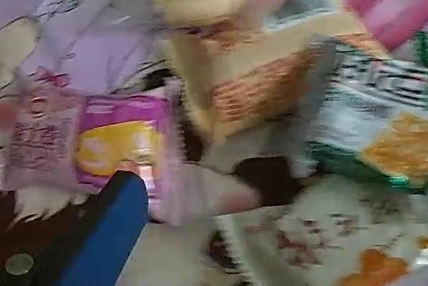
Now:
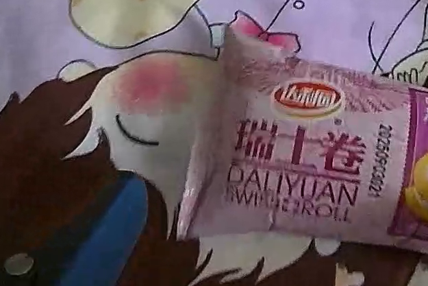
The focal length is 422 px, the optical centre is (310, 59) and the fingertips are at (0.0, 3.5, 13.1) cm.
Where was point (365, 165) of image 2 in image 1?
[57, 140]
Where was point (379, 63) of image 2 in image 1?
[111, 84]
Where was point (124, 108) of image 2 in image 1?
out of view
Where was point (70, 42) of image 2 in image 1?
out of view
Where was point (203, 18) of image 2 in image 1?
[24, 73]
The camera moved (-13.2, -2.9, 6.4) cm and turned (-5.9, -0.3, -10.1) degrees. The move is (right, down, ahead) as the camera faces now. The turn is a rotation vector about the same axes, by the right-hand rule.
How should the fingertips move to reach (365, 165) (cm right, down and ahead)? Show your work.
In image 1: (57, 140)
Lens distortion: too large to triangulate
Estimated depth: about 10.5 cm
Right of the camera = (x - centre x) * depth / focal length = (365 - 310) * 10.5 / 422 = 1.4 cm
Down from the camera = (y - centre y) * depth / focal length = (165 - 59) * 10.5 / 422 = 2.6 cm
Offset = (right, down, depth) - fingertips = (1.4, 2.6, 10.5) - (0.0, 3.5, 13.1) = (1.4, -0.9, -2.6) cm
If I closed now, would that point be between the fingertips? maybe
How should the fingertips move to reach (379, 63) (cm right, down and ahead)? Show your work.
In image 1: (111, 84)
Lens distortion: too large to triangulate
Estimated depth: about 15.0 cm
Right of the camera = (x - centre x) * depth / focal length = (379 - 310) * 15.0 / 422 = 2.5 cm
Down from the camera = (y - centre y) * depth / focal length = (63 - 59) * 15.0 / 422 = 0.1 cm
Offset = (right, down, depth) - fingertips = (2.5, 0.1, 15.0) - (0.0, 3.5, 13.1) = (2.5, -3.4, 1.9) cm
If I closed now, would that point be between the fingertips? no
